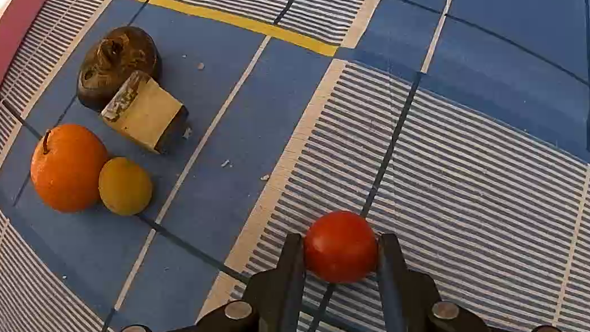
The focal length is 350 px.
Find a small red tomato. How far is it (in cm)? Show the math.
Pixel: (341, 247)
Edges: (303, 247), (378, 247)
Size in pixels = 378 − 303 = 75 px
Physical size ≈ 2.5 cm
Depth = focal length × physical size / size in pixels = 350 × 2.5 / 75 = 11.7 cm
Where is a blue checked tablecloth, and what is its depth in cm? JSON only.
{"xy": [490, 124], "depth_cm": 14.7}
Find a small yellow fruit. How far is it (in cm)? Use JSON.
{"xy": [125, 186], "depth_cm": 11.9}
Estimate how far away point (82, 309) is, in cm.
11.3
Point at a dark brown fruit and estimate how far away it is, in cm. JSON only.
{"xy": [119, 67], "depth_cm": 13.8}
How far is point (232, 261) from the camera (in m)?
0.126
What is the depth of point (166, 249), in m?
0.127
